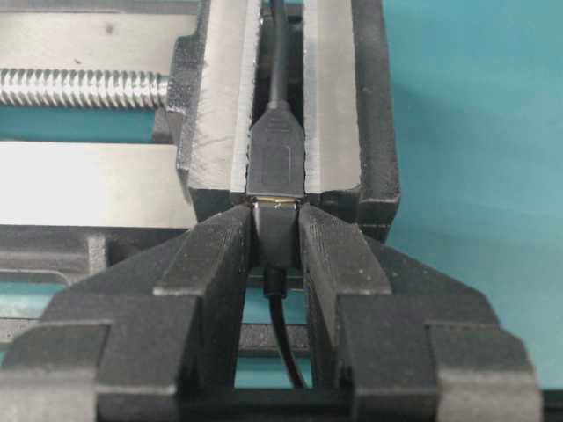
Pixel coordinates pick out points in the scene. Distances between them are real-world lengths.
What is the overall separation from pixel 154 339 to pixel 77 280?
150 millimetres

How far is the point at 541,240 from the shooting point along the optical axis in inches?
9.54

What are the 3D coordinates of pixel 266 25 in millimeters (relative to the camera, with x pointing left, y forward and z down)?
(5, 230, -78)

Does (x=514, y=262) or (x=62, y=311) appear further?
(x=514, y=262)

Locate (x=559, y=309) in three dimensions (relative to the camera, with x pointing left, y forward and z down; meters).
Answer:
(-0.111, 0.225, 0.036)

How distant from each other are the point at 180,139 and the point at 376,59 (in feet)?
0.270

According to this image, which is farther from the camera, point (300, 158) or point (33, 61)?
point (33, 61)

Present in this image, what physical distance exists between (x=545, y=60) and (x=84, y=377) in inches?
11.98

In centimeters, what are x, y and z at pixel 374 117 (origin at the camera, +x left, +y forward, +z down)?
(-3.5, 20.5, -3.6)

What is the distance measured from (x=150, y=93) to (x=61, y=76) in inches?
1.35

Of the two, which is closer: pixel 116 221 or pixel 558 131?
pixel 116 221

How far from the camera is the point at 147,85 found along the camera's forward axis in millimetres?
217

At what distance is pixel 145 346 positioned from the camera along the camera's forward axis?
0.076 m

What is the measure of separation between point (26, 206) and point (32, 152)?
24 millimetres

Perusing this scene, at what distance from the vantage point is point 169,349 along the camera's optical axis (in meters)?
0.076

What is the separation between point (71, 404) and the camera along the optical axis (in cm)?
6.9

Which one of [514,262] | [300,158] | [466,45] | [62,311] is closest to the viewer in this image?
[62,311]

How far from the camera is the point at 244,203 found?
0.591 ft

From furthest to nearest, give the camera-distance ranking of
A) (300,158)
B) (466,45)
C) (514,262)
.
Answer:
1. (466,45)
2. (514,262)
3. (300,158)

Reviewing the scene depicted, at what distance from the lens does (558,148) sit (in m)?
0.270

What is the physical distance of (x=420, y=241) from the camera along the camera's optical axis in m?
0.241

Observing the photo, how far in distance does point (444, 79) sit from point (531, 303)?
0.128m

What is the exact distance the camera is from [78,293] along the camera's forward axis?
89 mm
